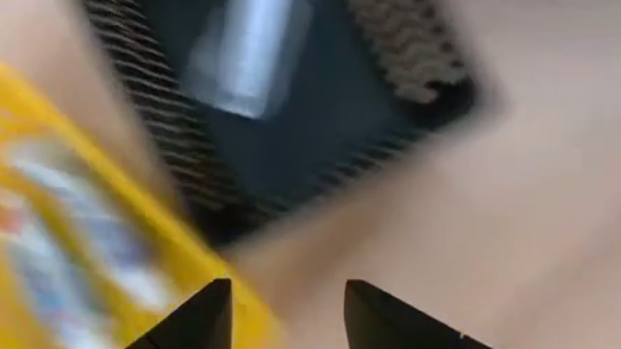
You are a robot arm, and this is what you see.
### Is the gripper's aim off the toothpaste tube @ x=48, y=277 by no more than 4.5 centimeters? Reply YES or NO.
NO.

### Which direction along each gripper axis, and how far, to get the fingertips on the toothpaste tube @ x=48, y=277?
Left: 10.1 centimeters, down: 3.6 centimeters, forward: 8.7 centimeters.

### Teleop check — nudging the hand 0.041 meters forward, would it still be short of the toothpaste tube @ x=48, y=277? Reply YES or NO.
YES.

